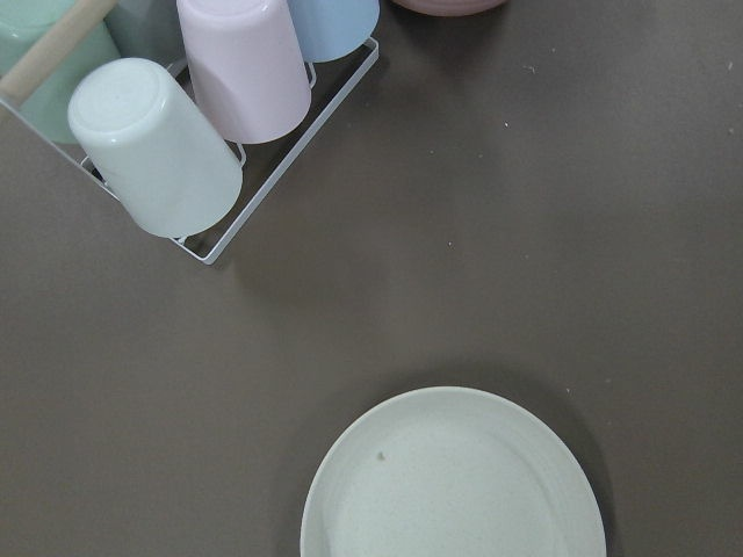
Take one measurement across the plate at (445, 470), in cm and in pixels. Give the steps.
Real span: about 18.0 cm
Opposite edges: (317, 471), (582, 471)
Span in pixels = 582 - 317 = 265 px
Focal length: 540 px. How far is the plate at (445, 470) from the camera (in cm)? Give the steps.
Distance = focal length * real span / span in pixels = 540 * 18.0 / 265 = 36.7 cm
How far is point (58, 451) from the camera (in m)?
0.395
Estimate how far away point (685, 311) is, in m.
0.407
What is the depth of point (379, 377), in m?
0.402
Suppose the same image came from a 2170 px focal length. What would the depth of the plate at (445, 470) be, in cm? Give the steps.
Distance = focal length * real span / span in pixels = 2170 * 18.0 / 265 = 147.4 cm
